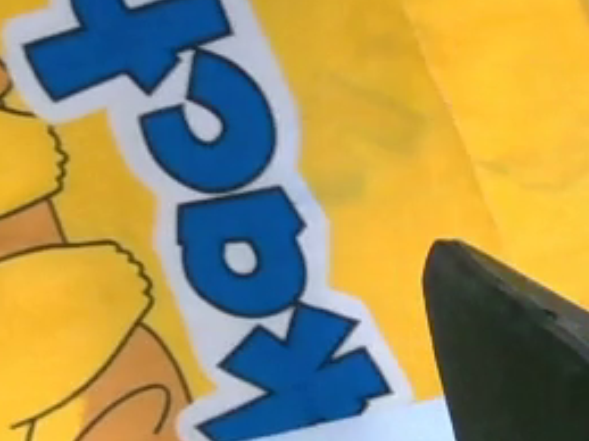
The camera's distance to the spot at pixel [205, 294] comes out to 12.1 inches.
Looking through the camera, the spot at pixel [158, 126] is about 11.2 inches away.
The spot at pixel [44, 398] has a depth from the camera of 13.3 inches.
